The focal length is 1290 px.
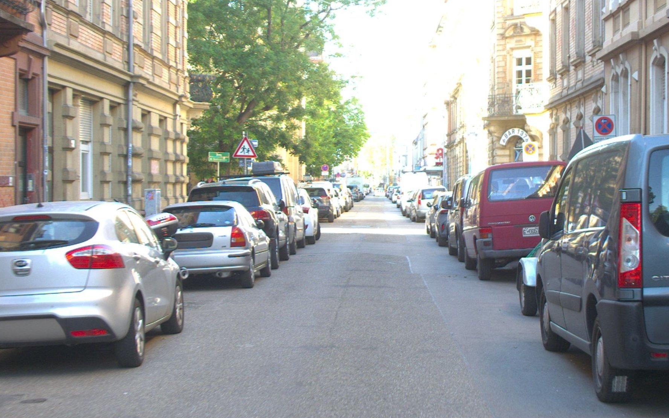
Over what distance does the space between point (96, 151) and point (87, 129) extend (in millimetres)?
1831

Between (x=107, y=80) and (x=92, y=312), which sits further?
(x=107, y=80)

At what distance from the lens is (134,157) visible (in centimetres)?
3273

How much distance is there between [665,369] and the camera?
28.0ft

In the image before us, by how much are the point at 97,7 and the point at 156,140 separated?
785 cm

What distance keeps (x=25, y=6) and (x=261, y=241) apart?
512 centimetres

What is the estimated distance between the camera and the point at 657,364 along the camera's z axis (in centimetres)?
851

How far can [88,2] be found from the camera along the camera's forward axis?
28371 mm

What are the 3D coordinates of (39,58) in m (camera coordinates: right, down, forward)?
(-5.37, -2.71, 23.43)

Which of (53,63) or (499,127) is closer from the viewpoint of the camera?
(53,63)

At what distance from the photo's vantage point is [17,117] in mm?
22497

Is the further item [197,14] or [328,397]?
[197,14]

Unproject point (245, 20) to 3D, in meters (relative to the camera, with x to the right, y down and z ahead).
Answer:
(-3.72, -7.83, 53.95)

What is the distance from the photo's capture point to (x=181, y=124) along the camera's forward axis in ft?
129

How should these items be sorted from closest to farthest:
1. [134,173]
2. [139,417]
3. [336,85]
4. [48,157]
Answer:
[139,417]
[48,157]
[134,173]
[336,85]

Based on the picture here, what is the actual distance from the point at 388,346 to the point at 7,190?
11.1 m

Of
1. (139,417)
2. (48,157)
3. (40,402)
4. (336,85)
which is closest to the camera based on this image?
(139,417)

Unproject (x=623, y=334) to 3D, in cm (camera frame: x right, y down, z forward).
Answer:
(194, 83, 870)

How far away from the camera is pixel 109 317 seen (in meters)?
10.7

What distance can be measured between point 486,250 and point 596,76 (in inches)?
543

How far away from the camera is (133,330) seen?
10.7 meters

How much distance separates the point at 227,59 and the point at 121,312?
141 ft

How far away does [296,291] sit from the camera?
62.2ft
